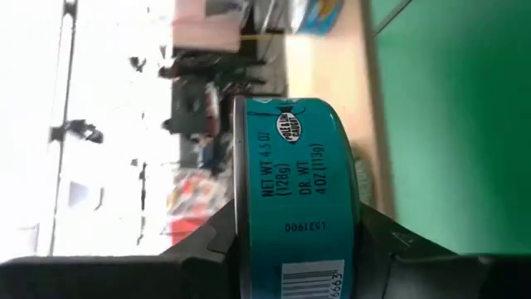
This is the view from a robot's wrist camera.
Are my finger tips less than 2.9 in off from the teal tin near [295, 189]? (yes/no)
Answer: Yes
